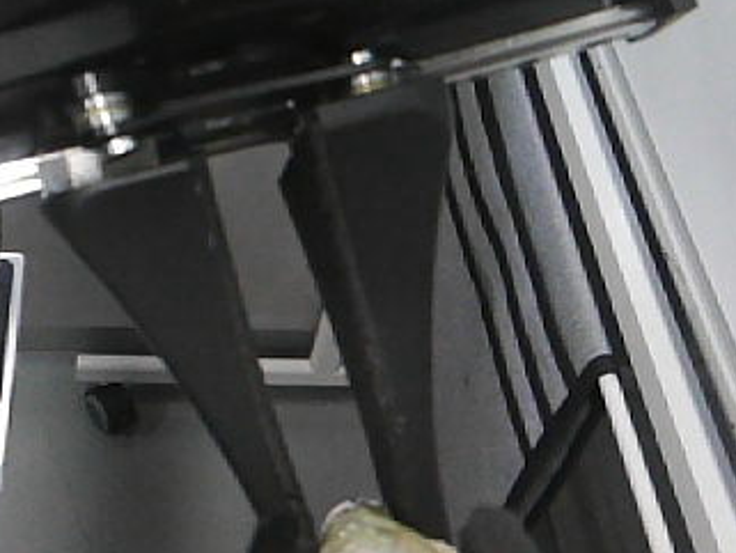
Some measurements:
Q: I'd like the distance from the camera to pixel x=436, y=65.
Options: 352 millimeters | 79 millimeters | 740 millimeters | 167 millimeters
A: 167 millimeters
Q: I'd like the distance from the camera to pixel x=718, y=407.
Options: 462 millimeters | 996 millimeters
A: 462 millimeters
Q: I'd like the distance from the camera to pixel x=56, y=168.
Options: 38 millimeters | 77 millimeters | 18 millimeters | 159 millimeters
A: 159 millimeters
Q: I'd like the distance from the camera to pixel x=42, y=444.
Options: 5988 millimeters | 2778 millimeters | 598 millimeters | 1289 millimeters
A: 1289 millimeters
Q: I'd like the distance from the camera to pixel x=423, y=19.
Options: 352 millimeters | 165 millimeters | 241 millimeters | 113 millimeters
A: 165 millimeters
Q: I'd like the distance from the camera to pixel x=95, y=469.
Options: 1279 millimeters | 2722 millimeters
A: 1279 millimeters
